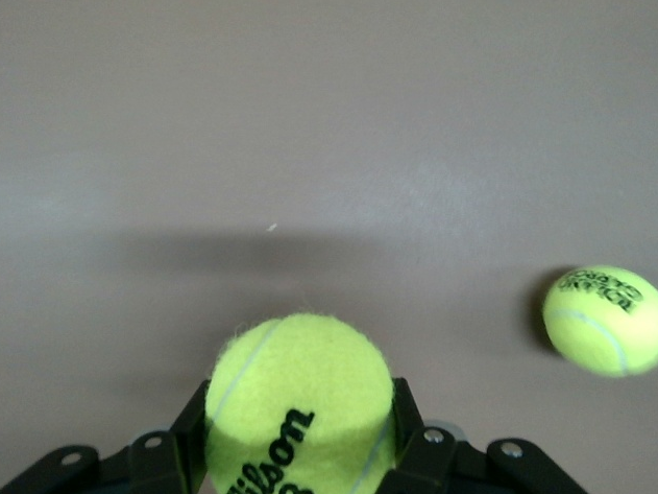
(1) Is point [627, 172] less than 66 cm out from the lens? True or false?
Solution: true
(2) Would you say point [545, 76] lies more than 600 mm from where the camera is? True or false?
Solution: false
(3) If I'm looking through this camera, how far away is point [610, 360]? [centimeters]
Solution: ~24 cm
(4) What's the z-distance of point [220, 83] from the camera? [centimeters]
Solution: ~30 cm
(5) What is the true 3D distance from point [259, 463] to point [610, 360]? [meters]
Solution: ~0.22 m
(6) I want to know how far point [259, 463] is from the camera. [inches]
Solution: ~4 in
